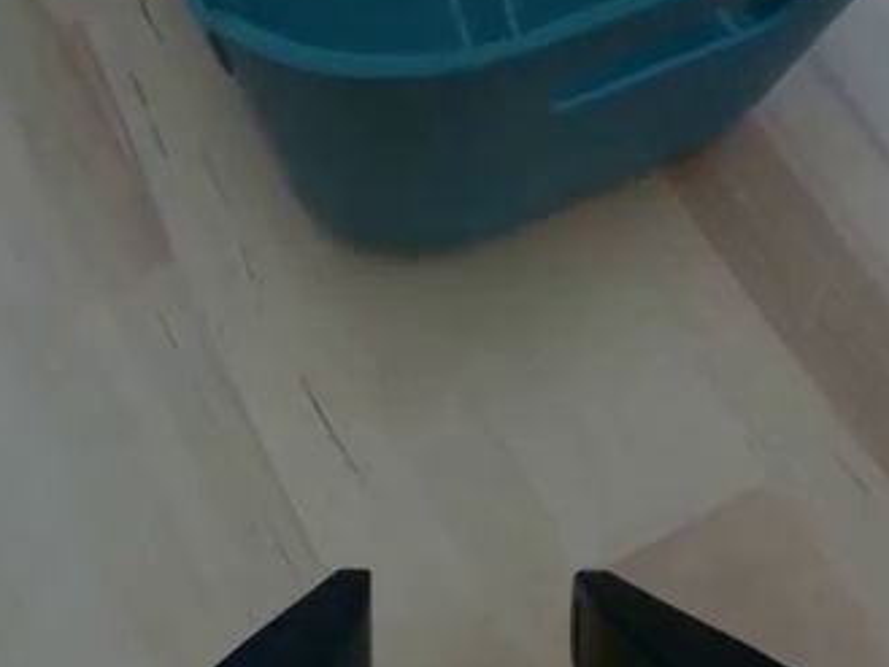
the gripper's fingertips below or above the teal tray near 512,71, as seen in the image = below
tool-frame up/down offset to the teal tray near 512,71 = 6 cm up
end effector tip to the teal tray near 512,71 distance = 7 cm
